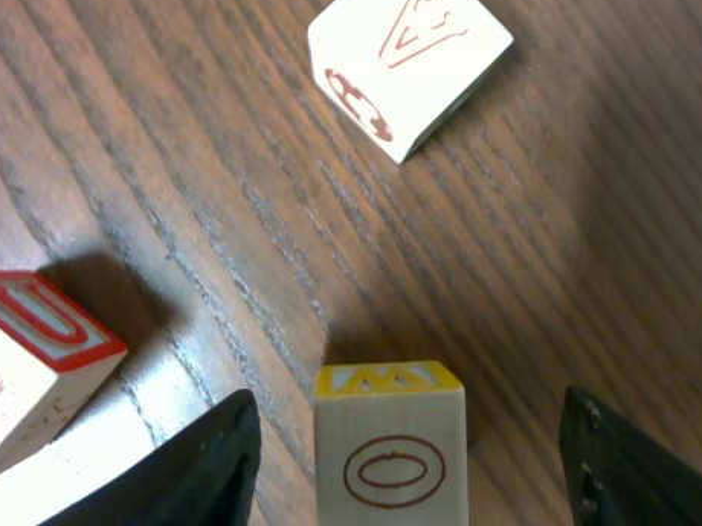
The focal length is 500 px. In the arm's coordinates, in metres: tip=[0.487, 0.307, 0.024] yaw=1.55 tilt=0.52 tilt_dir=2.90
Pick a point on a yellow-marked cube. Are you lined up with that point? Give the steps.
Yellow-marked cube: pixel (391, 410)
Where the gripper would land: (400, 431)
Offset right in the picture ≈ -0.002 m
Offset up in the picture ≈ 0.005 m
Picture right, in the arm's axes = (cos(yaw), sin(yaw)) = (cos(1.55), sin(1.55)) = (0.021, 1.000)
Picture up, in the arm's axes = (-sin(yaw), cos(yaw)) = (-1.000, 0.021)
Move = offset right * picture right + offset up * picture up = -0.002 * (0.021, 1.000) + 0.005 * (-1.000, 0.021) = (-0.005, -0.002) m
Target = tip + move = (0.487, 0.307) + (-0.005, -0.002) = (0.482, 0.305) m
Distance to move = sqrt((-0.005)^2 + (-0.002)^2) = 0.005 m
Lined up (within 0.02 m)? 0.005 < 0.02, so yes
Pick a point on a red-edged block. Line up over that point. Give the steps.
Red-edged block: pixel (17, 352)
Where the gripper would land: (400, 431)
Offset right in the picture ≈ -0.068 m
Offset up in the picture ≈ 0.015 m
Picture right, in the arm's axes = (cos(yaw), sin(yaw)) = (cos(1.55), sin(1.55)) = (0.021, 1.000)
Picture up, in the arm's axes = (-sin(yaw), cos(yaw)) = (-1.000, 0.021)
Move = offset right * picture right + offset up * picture up = -0.068 * (0.021, 1.000) + 0.015 * (-1.000, 0.021) = (-0.016, -0.068) m
Target = tip + move = (0.487, 0.307) + (-0.016, -0.068) = (0.471, 0.239) m
Distance to move = sqrt((-0.016)^2 + (-0.068)^2) = 0.070 m
Lined up before moving (within 0.02 m)? 0.070 >= 0.02, so no
